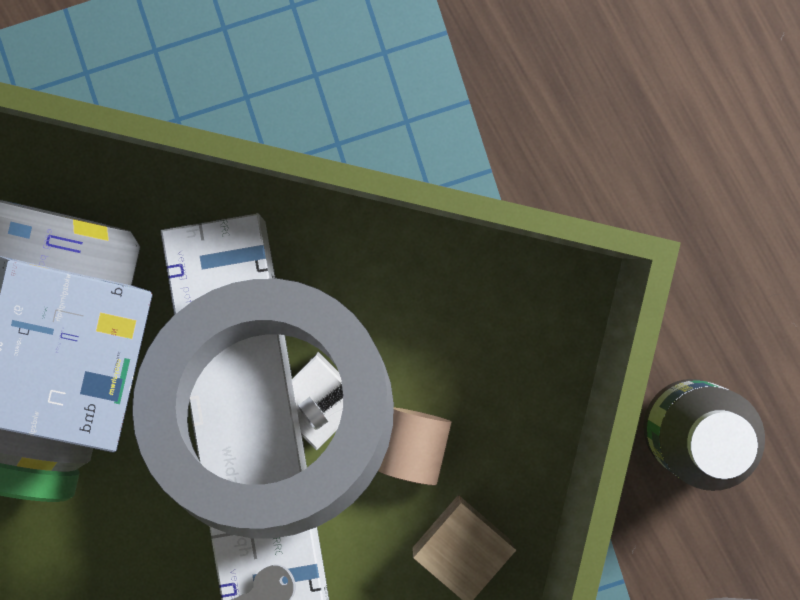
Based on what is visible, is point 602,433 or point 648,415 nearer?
point 602,433

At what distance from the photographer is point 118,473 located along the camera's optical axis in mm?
1084

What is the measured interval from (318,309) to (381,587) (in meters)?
0.174

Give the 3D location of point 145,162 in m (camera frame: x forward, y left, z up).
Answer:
(1.080, 0.126, 0.068)

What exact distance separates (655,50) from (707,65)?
0.027 m

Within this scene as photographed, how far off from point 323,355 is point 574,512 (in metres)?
0.149

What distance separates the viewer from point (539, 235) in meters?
1.010

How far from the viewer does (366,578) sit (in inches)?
42.77

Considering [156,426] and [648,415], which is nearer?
[156,426]

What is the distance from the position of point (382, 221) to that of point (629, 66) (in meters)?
0.145

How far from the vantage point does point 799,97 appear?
3.573 feet

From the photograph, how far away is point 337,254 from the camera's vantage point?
1082mm

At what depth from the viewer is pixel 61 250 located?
99.5 cm

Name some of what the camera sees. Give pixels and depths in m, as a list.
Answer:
- cube [463, 549]: 1.052 m

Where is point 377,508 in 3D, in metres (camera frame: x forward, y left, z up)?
(1.086, 0.011, -0.104)

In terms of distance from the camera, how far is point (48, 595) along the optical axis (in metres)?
1.084

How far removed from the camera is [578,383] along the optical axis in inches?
42.73

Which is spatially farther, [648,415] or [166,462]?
[648,415]
